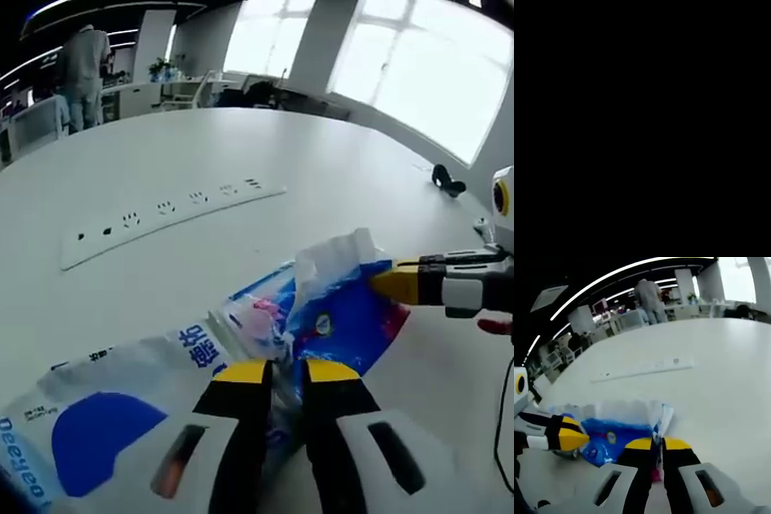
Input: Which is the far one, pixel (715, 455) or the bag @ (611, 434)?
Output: bag @ (611, 434)
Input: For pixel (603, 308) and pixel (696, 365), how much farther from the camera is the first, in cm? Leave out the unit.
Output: 224.5
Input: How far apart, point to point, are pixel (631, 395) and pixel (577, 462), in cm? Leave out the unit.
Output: 17.7
